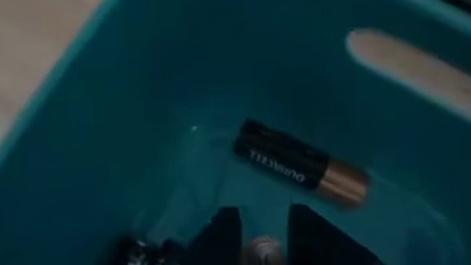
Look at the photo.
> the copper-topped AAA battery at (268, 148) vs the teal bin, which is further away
copper-topped AAA battery
